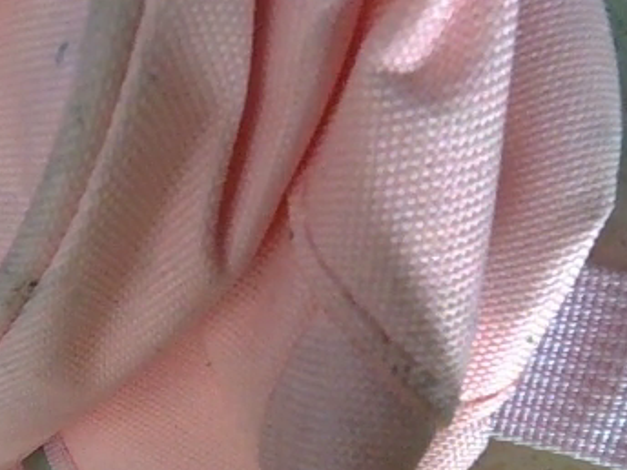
The student bag at 164,206 has a depth from the camera of 8.6 cm.
The spot at 61,261 has a depth from the camera of 8.5 cm.
The spot at 509,456 has a depth from the camera of 10.3 cm.
The spot at 6,277 has a depth from the camera of 8.8 cm.
The spot at 92,312 has a depth from the camera of 9.1 cm.
The spot at 394,427 has a depth from the camera of 7.3 cm.
The distance separating the spot at 6,277 and the student bag at 164,206 is roughly 2.2 cm.
The spot at 509,456 and the spot at 92,312 are 6.2 cm apart.
